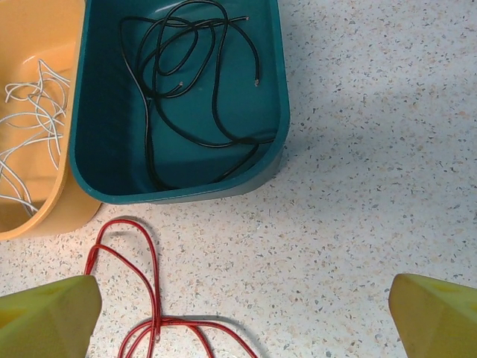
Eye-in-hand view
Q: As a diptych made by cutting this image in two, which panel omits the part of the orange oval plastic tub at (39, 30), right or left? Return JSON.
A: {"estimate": "right"}
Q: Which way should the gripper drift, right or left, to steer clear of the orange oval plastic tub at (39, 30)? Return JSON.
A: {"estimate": "right"}
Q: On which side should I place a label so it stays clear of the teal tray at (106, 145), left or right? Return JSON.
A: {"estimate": "right"}
